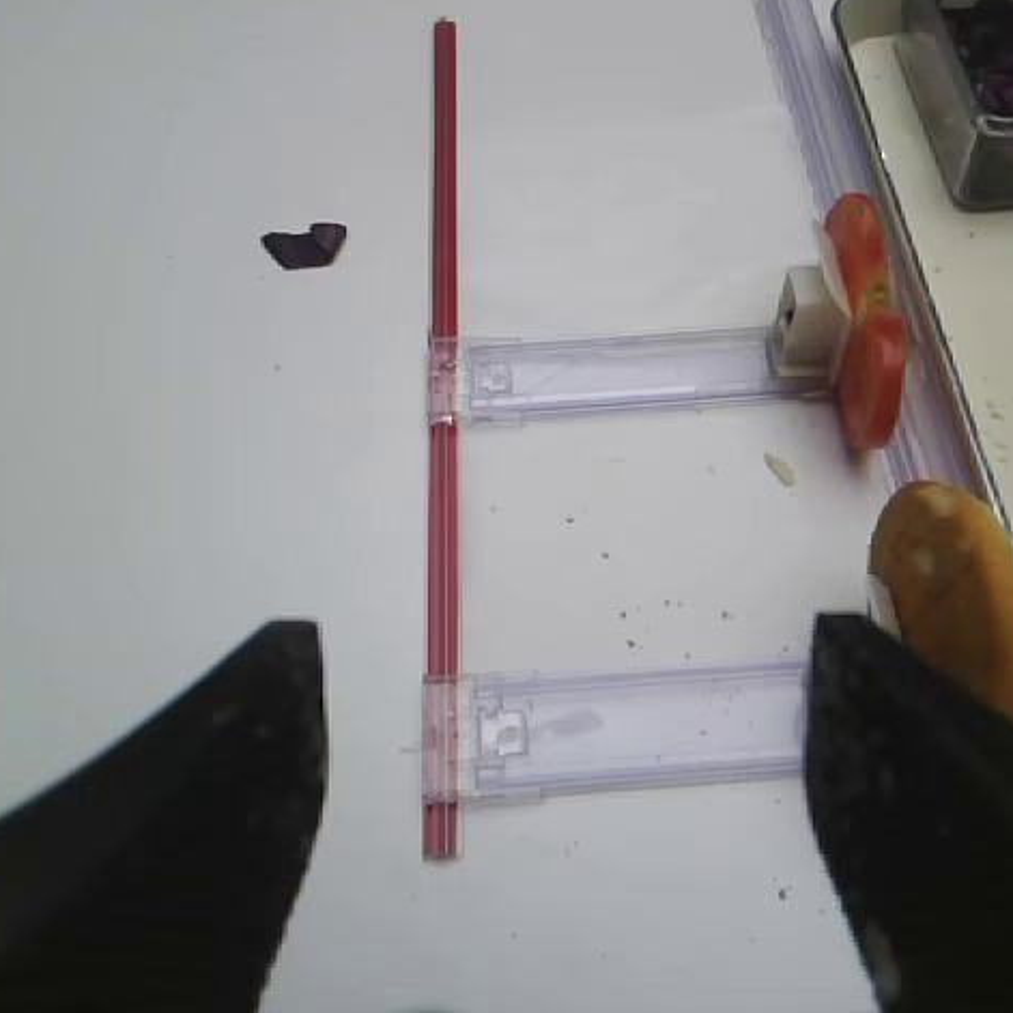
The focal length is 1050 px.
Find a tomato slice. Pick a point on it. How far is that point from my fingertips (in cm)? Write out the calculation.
Where the fingertips would meet: pixel (568, 689), depth: about 12.1 cm
Tomato slice: pixel (869, 383), depth: about 35.0 cm
Ahead = object depth - fingertip depth = 35.0 - 12.1 = 22.9 cm
Right of the fingertips: about 10.2 cm
Down from the fingertips: about -4.9 cm
Straight-line distance = sqrt(ahead^2 + right^2 + down^2) = sqrt(22.9^2 + 10.2^2 + (-4.9)^2) = 25.5 cm
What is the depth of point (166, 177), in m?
0.479
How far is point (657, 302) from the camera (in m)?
0.429
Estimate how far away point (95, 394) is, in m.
0.412
